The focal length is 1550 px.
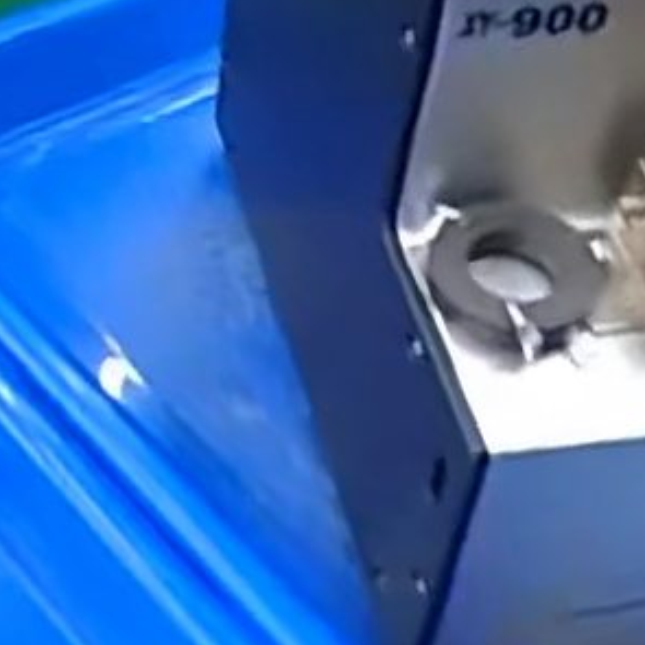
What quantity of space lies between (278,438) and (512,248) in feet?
0.30

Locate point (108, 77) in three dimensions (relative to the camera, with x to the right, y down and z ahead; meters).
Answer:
(-0.060, -0.069, 0.430)

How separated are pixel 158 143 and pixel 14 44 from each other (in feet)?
0.16

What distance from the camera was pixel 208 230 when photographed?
402 millimetres

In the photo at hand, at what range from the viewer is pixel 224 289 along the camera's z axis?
1.266 ft

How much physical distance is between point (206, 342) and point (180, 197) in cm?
5.5

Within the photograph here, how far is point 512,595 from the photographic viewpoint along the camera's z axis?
0.953ft

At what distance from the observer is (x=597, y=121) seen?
28.8 cm

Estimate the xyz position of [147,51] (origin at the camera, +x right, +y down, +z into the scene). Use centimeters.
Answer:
(-5.0, -7.8, 44.1)

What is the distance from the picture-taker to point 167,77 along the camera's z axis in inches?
17.36

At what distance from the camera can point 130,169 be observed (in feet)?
1.36

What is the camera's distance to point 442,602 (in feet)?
0.94

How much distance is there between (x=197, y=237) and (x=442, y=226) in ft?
0.43

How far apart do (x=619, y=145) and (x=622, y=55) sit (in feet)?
0.07

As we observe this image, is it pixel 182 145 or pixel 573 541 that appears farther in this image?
pixel 182 145

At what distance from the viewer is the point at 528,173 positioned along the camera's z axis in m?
0.29

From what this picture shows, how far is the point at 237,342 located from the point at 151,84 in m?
0.10

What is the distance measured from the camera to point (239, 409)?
0.36 meters

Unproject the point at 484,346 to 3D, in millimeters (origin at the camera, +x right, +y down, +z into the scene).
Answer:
(28, 4, 274)
